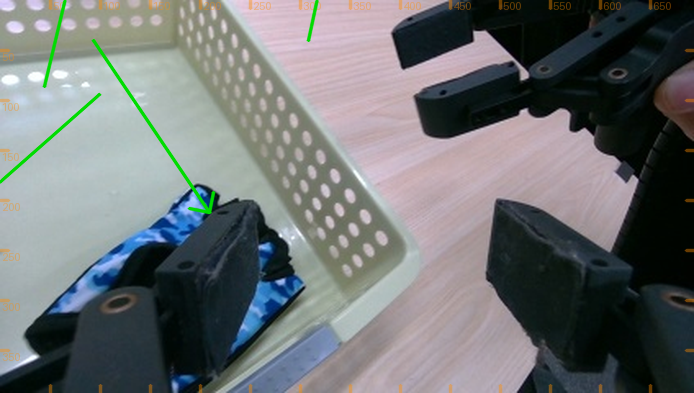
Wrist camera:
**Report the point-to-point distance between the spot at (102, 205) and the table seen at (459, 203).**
Roughly 11.2 inches

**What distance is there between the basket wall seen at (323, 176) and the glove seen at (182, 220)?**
Roughly 3.4 inches

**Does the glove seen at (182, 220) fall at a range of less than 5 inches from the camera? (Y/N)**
N

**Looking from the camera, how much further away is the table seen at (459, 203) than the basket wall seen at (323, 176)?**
Roughly 4.9 inches

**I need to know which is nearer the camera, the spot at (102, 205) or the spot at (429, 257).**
The spot at (102, 205)

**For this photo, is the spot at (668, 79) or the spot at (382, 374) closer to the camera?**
The spot at (668, 79)

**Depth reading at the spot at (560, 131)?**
Roughly 19.6 inches

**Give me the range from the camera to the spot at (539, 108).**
Roughly 5.6 inches

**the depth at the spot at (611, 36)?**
Roughly 5.0 inches

